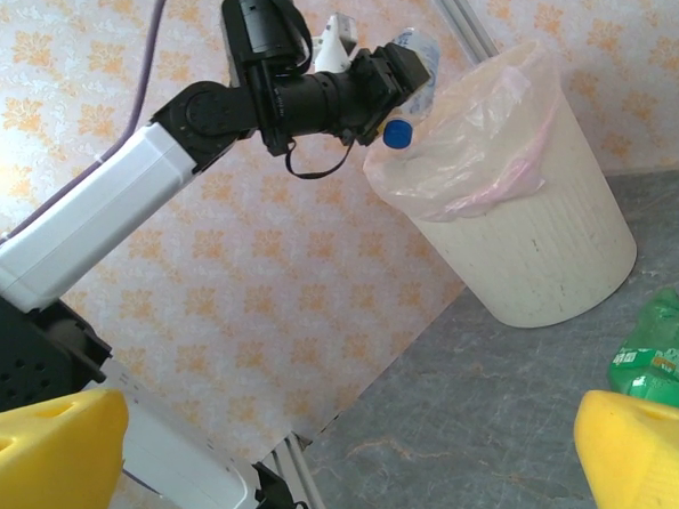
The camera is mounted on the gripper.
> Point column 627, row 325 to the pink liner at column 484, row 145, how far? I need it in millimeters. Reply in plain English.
Close to 261 millimetres.
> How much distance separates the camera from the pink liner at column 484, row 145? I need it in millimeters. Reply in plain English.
Somewhere near 451 millimetres.
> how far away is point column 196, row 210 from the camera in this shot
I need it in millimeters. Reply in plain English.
That's 714 millimetres.
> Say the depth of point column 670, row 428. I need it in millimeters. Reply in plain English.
The camera is 72 millimetres from point column 670, row 428.
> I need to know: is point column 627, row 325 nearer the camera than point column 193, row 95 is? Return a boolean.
False
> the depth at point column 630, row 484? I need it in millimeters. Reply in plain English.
Somewhere near 76 millimetres.
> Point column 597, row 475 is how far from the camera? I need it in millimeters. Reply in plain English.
Somewhere near 86 millimetres.
